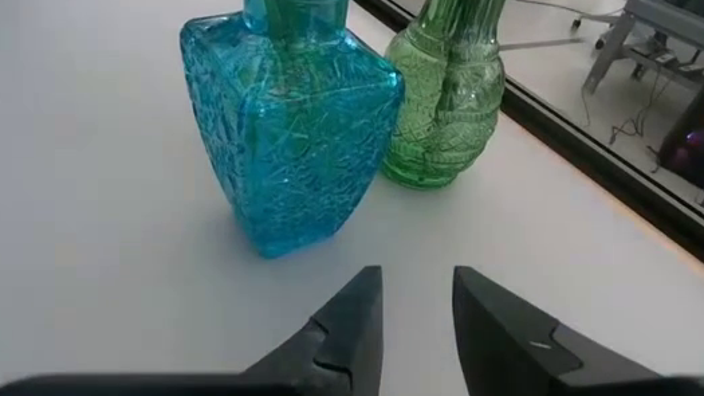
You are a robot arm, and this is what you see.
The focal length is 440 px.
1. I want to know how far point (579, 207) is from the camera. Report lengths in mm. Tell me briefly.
Roughly 275mm from the viewpoint.
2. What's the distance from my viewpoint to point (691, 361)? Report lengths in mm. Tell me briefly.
Close to 199mm.
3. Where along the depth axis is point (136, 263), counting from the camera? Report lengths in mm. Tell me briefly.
That's 194mm.
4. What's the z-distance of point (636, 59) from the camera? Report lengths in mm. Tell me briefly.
2544mm.
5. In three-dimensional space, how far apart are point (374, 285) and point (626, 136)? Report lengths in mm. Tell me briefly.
Straight line: 2696mm.
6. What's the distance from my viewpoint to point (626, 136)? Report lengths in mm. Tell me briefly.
Around 2291mm.
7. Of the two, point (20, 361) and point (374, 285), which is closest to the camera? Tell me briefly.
Point (374, 285) is in front.
